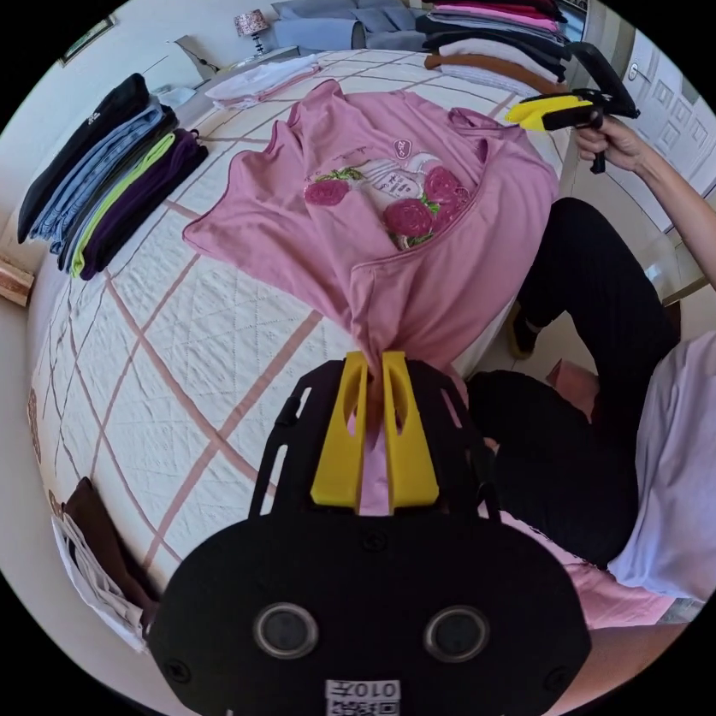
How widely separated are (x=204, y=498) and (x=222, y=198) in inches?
14.61

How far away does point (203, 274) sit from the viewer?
0.241 metres

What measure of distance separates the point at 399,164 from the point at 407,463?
1.032ft

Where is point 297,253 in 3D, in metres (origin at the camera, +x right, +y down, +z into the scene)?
(-0.060, -0.102, 0.217)

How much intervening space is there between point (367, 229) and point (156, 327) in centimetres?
27.5

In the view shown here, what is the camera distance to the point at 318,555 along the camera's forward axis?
0.043 metres

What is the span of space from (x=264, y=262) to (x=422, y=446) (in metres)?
0.226

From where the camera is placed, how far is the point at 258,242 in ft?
0.745

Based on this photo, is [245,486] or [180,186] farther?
[180,186]

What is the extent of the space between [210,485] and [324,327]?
0.624 ft

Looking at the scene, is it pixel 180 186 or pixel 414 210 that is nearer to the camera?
pixel 414 210

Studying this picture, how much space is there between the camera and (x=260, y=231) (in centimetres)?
23.0

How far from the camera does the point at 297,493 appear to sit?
0.203ft

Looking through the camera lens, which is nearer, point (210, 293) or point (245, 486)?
point (245, 486)

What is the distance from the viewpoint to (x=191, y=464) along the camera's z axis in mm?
195

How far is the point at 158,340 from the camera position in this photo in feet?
0.764

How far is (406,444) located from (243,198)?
33.3 cm

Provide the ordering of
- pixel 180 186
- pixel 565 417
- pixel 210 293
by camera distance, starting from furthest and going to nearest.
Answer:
pixel 180 186, pixel 210 293, pixel 565 417

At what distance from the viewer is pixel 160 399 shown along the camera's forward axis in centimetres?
21.5

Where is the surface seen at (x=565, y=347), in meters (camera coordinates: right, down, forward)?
(0.785, -0.038, 0.699)

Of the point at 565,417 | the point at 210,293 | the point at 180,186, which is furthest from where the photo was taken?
the point at 180,186

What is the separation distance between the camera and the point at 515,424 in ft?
0.645

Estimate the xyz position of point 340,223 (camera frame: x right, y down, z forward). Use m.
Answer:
(-0.017, -0.120, 0.195)
